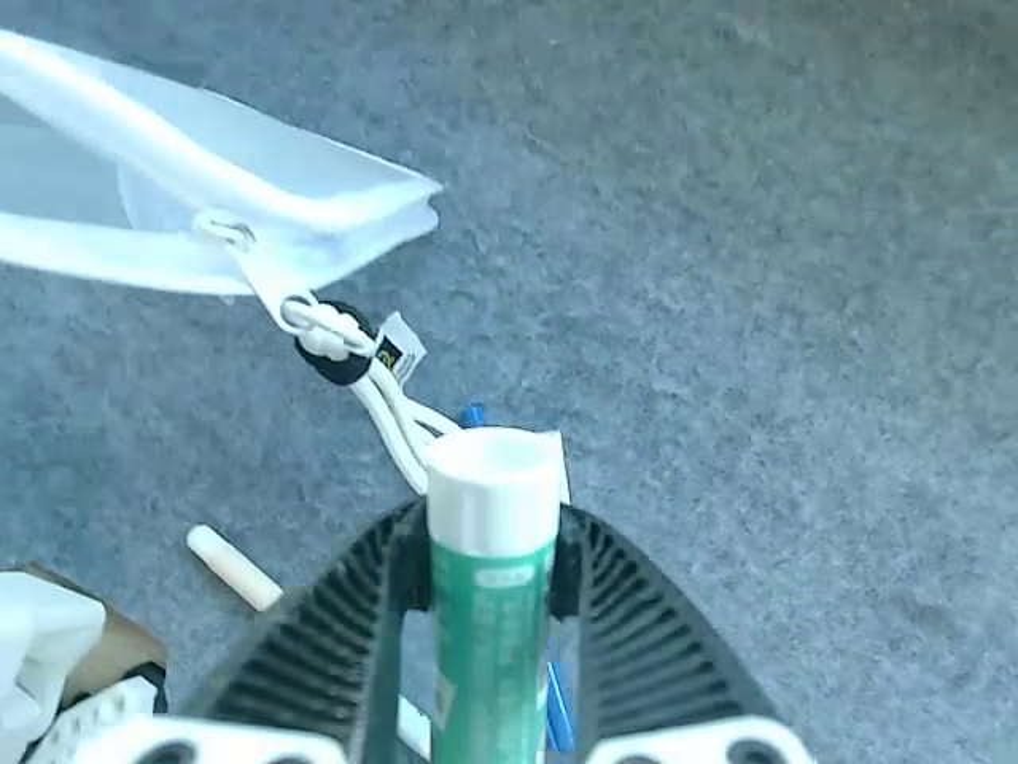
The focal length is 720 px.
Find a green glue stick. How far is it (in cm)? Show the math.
Pixel: (490, 623)
Endpoints: (433, 595), (547, 595)
Apparent size = 547 - 433 = 114 px
Physical size: about 1.9 cm
Depth = focal length * physical size / apparent size = 720 * 1.9 / 114 = 12.0 cm
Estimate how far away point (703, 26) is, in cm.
35.9
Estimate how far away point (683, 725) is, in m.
0.080
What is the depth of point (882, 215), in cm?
33.7
